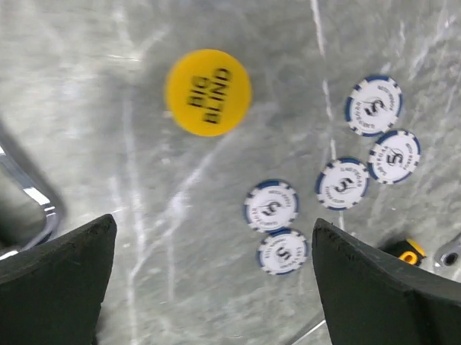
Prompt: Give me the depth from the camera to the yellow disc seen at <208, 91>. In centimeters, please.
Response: 19.2 centimeters

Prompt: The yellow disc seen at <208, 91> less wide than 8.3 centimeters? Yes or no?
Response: Yes

